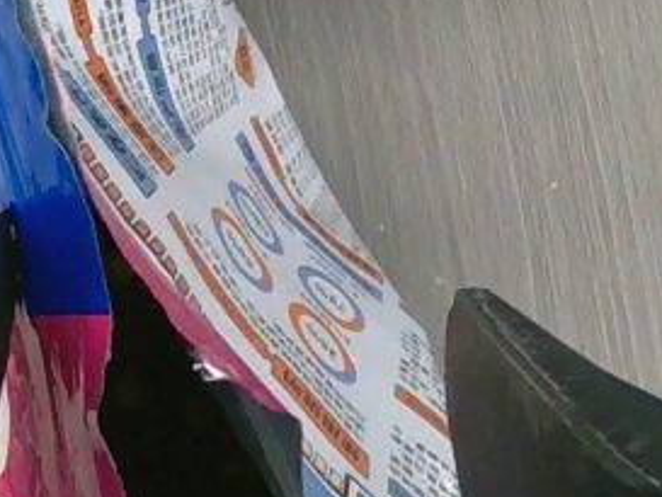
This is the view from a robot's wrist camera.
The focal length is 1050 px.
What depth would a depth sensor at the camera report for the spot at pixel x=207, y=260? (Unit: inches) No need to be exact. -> About 9 inches.
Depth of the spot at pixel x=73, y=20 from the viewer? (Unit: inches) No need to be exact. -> About 9 inches.
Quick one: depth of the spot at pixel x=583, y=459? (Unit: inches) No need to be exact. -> About 4 inches.
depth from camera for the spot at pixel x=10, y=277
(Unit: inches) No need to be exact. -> About 6 inches.
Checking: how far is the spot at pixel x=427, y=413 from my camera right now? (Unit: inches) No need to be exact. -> About 11 inches.
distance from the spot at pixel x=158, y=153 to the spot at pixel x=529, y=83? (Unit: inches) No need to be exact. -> About 11 inches.
